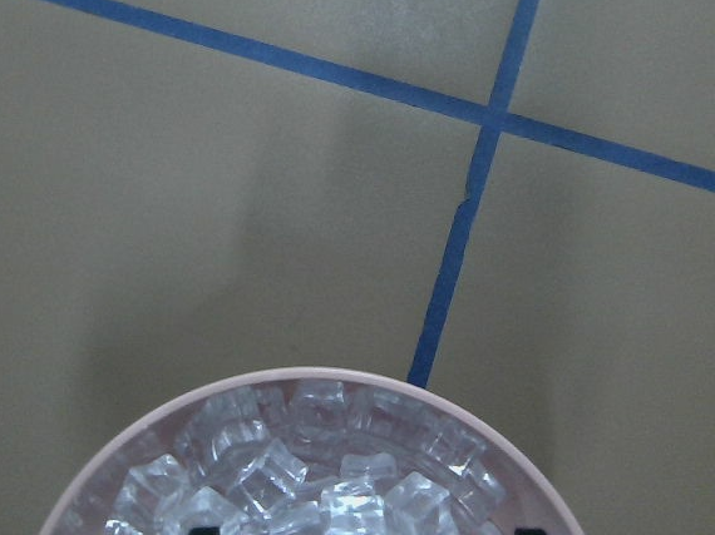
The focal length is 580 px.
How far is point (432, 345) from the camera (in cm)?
28.7
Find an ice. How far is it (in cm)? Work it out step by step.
Location: (418, 503)
Opposite edges: (386, 503), (449, 503)
Apparent span = 449 - 386 = 63 px
Real span: about 2.4 cm
Distance = focal length * real span / apparent span = 580 * 2.4 / 63 = 22.1 cm
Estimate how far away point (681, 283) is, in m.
0.285
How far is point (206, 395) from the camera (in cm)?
19.3
